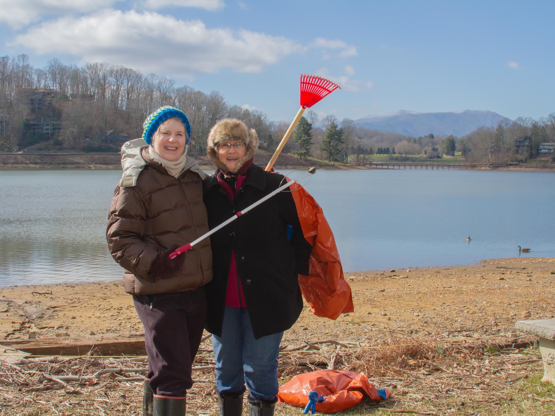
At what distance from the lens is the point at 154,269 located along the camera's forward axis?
2.34m

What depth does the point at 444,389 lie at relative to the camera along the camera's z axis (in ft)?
11.0

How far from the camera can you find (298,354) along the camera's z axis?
13.4ft

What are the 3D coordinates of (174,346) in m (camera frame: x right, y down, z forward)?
(-0.54, 0.72, 2.37)

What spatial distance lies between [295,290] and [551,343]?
213 centimetres

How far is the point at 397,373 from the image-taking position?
3.73m

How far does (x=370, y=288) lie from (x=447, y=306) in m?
2.19

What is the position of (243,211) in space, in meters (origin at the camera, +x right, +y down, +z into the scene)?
(-0.19, 0.02, 2.51)

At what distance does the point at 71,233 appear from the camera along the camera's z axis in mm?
16545

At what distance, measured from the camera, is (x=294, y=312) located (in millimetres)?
2702

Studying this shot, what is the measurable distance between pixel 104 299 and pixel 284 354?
5.26 m

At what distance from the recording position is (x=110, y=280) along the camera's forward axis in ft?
33.9

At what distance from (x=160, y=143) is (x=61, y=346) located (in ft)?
8.27

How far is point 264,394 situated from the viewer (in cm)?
259

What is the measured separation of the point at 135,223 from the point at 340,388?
1.93 meters

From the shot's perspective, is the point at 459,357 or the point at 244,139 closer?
the point at 244,139

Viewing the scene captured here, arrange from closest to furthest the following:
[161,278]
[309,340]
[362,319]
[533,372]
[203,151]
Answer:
1. [161,278]
2. [533,372]
3. [309,340]
4. [362,319]
5. [203,151]

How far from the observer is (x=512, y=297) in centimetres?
738

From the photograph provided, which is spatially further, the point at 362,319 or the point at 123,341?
the point at 362,319

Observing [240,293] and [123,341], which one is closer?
[240,293]

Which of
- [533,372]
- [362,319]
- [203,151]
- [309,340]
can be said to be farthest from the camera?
[203,151]

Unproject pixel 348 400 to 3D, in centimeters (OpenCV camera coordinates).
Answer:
(48, 130, 309)

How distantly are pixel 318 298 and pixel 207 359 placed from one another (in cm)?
154
